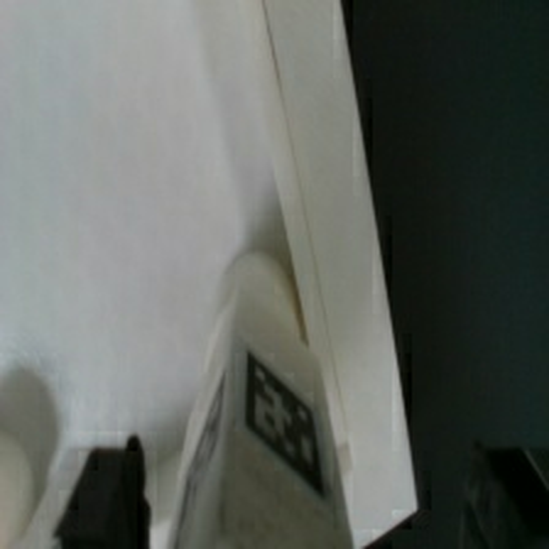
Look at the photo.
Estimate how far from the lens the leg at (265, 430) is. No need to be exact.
79mm
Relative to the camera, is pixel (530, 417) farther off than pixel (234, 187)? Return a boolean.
True
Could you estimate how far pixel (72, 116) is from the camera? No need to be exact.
129mm
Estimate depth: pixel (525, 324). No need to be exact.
155mm
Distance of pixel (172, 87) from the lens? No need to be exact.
130mm
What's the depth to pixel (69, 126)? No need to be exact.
130mm
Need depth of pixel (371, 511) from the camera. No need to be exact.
137mm
